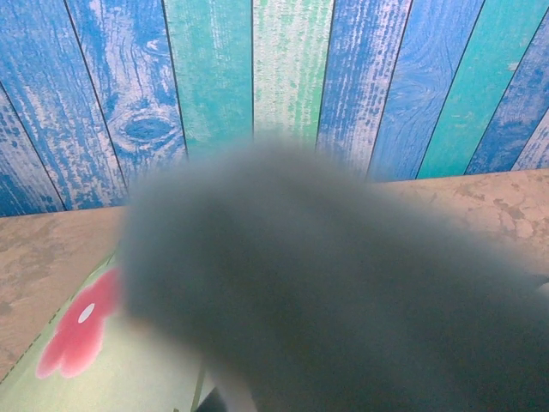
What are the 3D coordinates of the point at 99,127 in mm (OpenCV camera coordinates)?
(-227, -102, 429)

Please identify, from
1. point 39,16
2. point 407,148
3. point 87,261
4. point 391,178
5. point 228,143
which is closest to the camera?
point 39,16

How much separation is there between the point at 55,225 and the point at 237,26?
0.359 m

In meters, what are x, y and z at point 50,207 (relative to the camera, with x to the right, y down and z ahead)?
(-0.336, 0.001, 0.493)

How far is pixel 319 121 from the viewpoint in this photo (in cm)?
48.0

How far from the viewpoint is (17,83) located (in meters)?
0.377

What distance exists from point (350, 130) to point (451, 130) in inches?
6.73

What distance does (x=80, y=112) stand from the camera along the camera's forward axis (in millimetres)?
411

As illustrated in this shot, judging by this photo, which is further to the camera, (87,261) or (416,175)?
(416,175)

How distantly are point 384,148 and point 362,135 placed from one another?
5.0 cm

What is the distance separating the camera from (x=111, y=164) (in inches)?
18.36

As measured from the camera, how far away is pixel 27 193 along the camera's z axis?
0.471 meters

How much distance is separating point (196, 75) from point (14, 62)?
194 mm

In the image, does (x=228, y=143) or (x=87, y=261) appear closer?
(x=87, y=261)

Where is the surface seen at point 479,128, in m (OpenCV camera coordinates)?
(0.329, -0.126, 0.535)

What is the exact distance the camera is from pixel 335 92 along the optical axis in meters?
0.455

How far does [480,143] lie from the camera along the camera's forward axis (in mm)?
557

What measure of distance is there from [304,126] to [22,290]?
41.1cm

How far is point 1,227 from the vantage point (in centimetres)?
45.4

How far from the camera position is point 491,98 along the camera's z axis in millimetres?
501

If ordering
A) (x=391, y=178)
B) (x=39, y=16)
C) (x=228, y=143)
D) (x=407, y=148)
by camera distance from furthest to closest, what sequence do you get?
(x=391, y=178)
(x=407, y=148)
(x=228, y=143)
(x=39, y=16)

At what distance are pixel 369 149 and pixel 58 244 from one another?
0.464m
